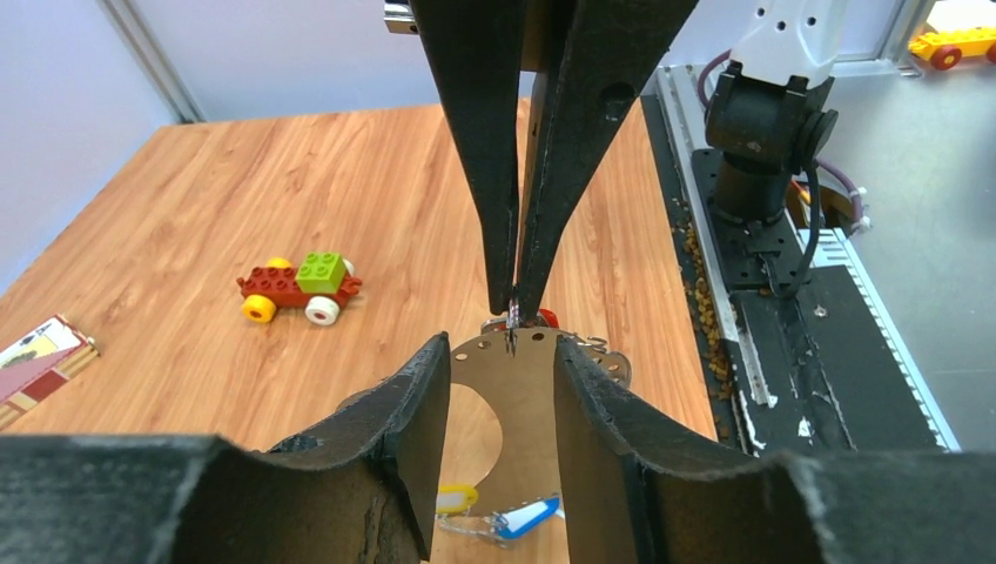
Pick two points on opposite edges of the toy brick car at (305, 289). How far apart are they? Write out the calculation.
Real size ≈ 11.0 cm
Opposite edges: (241, 289), (358, 289)
Apparent size = 358 − 241 = 117 px
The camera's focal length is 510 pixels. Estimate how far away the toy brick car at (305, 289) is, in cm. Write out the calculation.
Depth = focal length × real size ÷ apparent size = 510 × 11.0 ÷ 117 = 47.9 cm
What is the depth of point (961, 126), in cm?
54.8
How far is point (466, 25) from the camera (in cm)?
9.2
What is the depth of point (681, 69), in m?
0.694
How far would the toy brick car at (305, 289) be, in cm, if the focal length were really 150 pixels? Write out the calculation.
Depth = focal length × real size ÷ apparent size = 150 × 11.0 ÷ 117 = 14.1 cm
